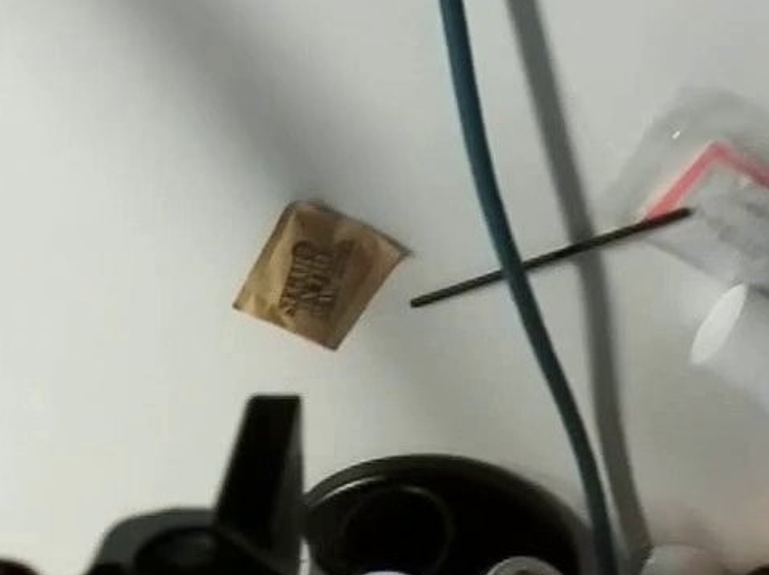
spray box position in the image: Spray box not visible.
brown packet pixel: <317, 273>
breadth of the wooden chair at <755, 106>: Not in frame.
